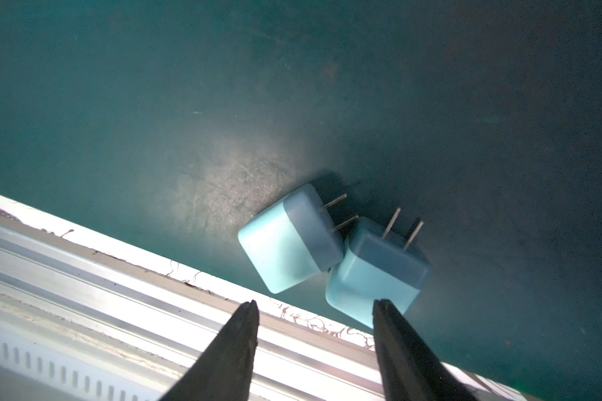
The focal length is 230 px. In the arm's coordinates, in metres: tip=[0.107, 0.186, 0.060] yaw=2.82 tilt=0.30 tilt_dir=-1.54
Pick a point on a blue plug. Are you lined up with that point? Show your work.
Blue plug: at (374, 278)
Spot straight below the gripper: (324, 281)
Error right in the picture ≈ 0.026 m
Error up in the picture ≈ 0.007 m
Picture right, in the arm's axes = (cos(yaw), sin(yaw)) = (cos(2.82), sin(2.82)) = (-0.949, 0.316)
Picture up, in the arm's axes = (-sin(yaw), cos(yaw)) = (-0.316, -0.949)
Move = error right × picture right + error up × picture up = 0.026 × (-0.949, 0.316) + 0.007 × (-0.316, -0.949) = (-0.027, 0.002) m
New position = tip + move = (0.107, 0.186) + (-0.027, 0.002) = (0.080, 0.188) m
Length of the move = √((-0.027)² + 0.002²) = 0.027 m
Lined up (within 0.02 m)? 0.027 ≥ 0.02, so no
